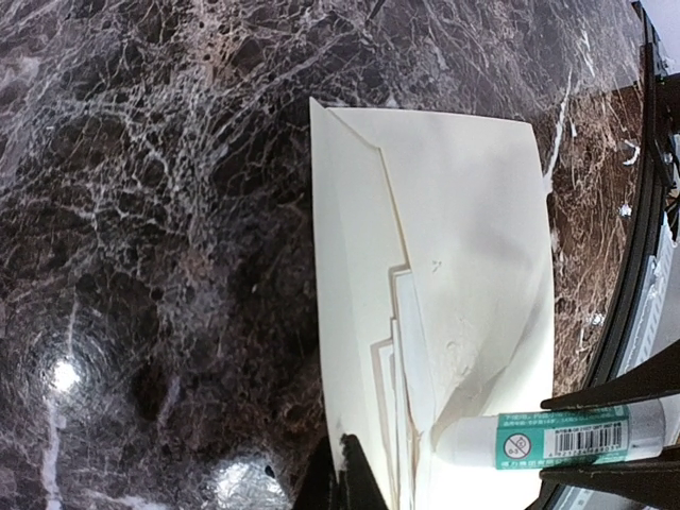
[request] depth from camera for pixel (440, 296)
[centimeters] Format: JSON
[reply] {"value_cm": 12.5}
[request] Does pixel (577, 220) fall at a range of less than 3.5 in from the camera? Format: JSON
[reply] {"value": false}
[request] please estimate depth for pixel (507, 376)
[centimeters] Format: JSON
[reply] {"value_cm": 14.2}
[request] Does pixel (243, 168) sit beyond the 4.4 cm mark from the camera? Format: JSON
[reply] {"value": true}
